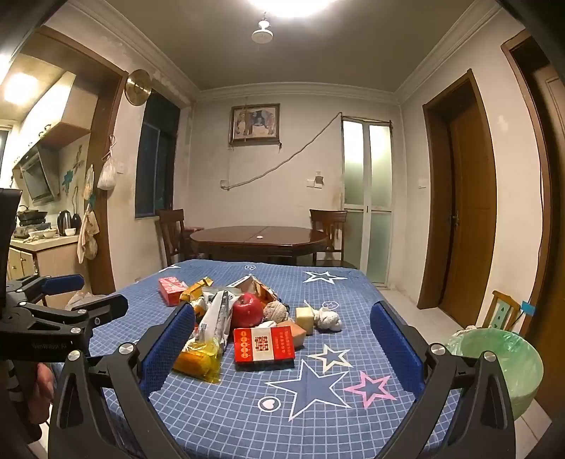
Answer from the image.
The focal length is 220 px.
What distance separates point (203, 130) from the camera in m?
=> The depth is 2.33 m.
How far away from the viewer does the red-and-white carton located at (264, 345) sit in m?
=> It's roughly 0.28 m from the lens.
From this vantage point, how far off is point (317, 223) in m?
=> It's about 2.36 m away.
Less than 1 m between the lens and point (301, 232)? (Y/N)
=> N.
how far apart point (381, 279) and the red-and-white carton located at (264, 345)
Give it in m.
=> Around 2.66 m.
Tell me the distance from the viewpoint to point (414, 300). Give it in m.
=> 2.01 m or so.
What's the depth of point (381, 279) in this frame in m?
=> It's 2.56 m away.
